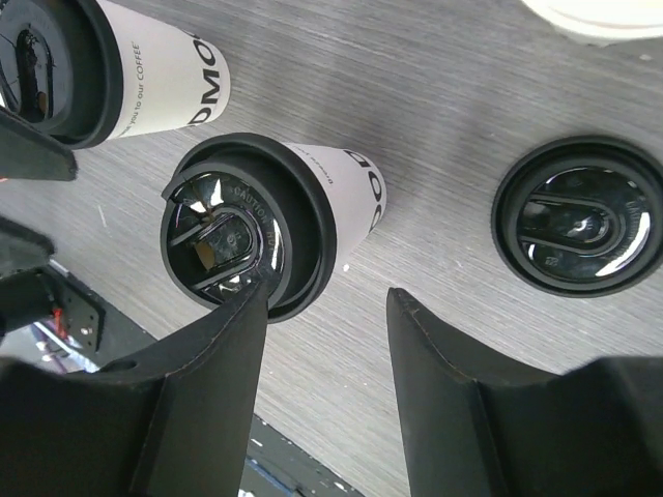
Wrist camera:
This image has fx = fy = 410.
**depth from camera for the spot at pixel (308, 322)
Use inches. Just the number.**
13.0

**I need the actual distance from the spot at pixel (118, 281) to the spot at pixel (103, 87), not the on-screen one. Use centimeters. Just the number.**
27.9

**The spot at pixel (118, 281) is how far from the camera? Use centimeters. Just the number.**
43.6

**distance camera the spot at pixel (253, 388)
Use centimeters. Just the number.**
12.5

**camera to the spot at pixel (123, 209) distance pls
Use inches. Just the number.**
15.8

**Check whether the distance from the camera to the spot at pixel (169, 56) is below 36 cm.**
yes

